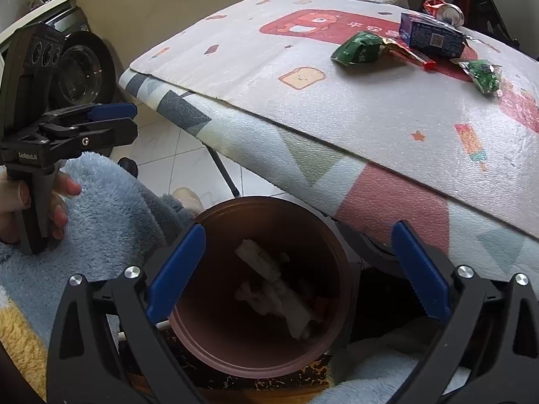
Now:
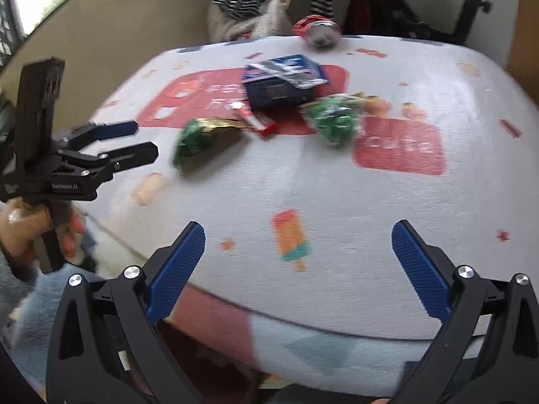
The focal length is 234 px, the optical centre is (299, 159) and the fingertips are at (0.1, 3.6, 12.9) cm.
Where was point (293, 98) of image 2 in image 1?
[446, 51]
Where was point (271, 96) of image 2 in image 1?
[430, 42]
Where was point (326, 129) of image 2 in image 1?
[481, 78]
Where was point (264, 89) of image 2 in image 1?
[428, 34]
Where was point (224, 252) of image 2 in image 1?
[415, 142]
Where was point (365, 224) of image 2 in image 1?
[516, 151]
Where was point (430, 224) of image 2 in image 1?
out of view
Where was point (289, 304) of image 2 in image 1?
[481, 195]
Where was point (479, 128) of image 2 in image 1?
out of view
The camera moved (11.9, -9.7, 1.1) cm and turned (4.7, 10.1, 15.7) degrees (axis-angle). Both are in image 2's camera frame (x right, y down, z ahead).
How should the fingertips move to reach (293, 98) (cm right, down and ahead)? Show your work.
Match in image 1: (446, 51)
Lens distortion: too large to triangulate
Depth: about 28.4 cm
Right of the camera: about -0.7 cm
Down from the camera: about -7.6 cm
Offset = (right, down, depth) - fingertips = (-0.7, -7.6, 28.4) - (0.1, 3.6, 12.9) = (-0.8, -11.2, 15.5) cm
Would the fingertips close on that exact spot? no
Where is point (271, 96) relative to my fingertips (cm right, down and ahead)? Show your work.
Match in image 1: (430, 42)
Lens distortion: too large to triangulate
Depth: about 27.9 cm
Right of the camera: about -3.4 cm
Down from the camera: about -7.7 cm
Offset = (right, down, depth) - fingertips = (-3.4, -7.7, 27.9) - (0.1, 3.6, 12.9) = (-3.5, -11.3, 15.0) cm
Would the fingertips close on that exact spot? no
